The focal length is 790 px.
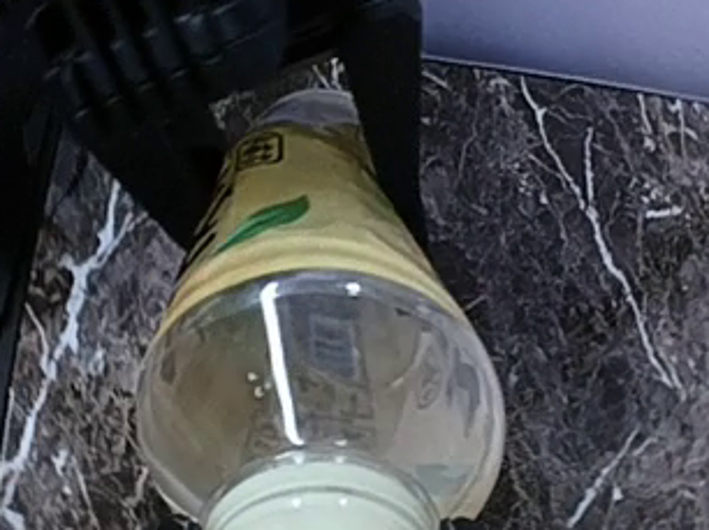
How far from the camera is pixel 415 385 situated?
0.111 metres

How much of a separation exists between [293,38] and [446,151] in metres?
0.408

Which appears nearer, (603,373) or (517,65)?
(603,373)

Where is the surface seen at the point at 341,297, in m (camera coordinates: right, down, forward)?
(-0.002, 0.005, 0.111)

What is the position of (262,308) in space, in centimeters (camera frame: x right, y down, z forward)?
(-1.3, 0.6, 11.1)

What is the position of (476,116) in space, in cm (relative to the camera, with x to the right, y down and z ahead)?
(9.4, -11.3, 59.8)

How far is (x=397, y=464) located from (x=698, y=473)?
450 mm

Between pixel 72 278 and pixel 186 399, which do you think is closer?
pixel 186 399

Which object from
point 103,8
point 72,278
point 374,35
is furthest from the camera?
point 72,278

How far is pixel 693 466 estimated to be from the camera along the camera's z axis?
484 millimetres

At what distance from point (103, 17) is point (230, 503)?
0.215 feet

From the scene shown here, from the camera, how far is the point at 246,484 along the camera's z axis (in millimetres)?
96

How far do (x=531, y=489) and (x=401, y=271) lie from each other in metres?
0.371

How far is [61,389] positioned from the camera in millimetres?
414

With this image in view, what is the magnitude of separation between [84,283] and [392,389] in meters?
0.378

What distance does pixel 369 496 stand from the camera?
0.306 ft

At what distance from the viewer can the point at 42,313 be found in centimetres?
43.3

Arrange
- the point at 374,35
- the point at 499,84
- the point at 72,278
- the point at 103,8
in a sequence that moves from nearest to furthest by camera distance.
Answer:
the point at 103,8, the point at 374,35, the point at 72,278, the point at 499,84

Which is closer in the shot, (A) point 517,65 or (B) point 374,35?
(B) point 374,35

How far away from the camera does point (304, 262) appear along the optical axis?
0.116 metres

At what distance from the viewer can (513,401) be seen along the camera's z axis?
0.481 meters

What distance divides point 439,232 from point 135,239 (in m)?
0.199

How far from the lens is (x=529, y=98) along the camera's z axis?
0.625 metres
